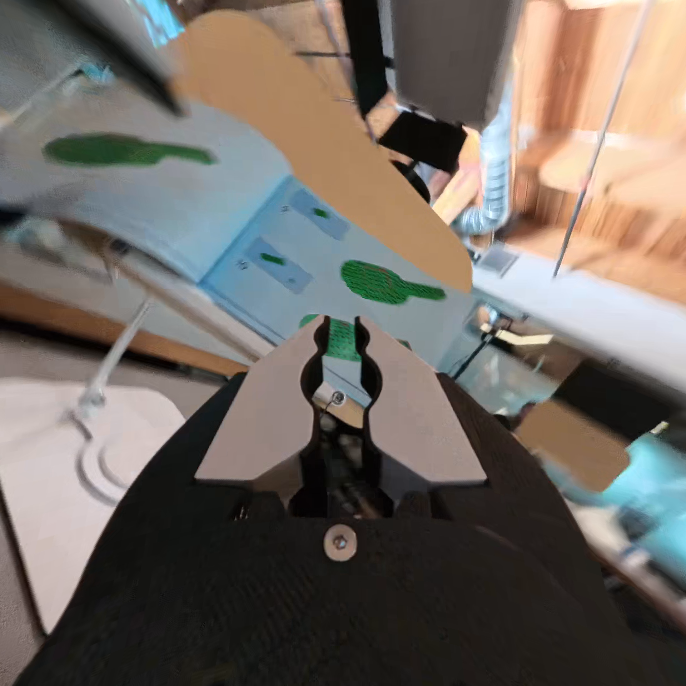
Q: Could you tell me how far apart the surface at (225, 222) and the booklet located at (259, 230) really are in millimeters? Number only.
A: 26
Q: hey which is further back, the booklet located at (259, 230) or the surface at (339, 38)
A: surface at (339, 38)
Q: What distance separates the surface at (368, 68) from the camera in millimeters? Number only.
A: 488
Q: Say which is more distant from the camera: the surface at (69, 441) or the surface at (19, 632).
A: surface at (69, 441)
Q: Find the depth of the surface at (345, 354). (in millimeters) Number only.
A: 259
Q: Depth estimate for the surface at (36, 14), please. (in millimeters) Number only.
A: 110
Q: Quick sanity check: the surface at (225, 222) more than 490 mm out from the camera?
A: no
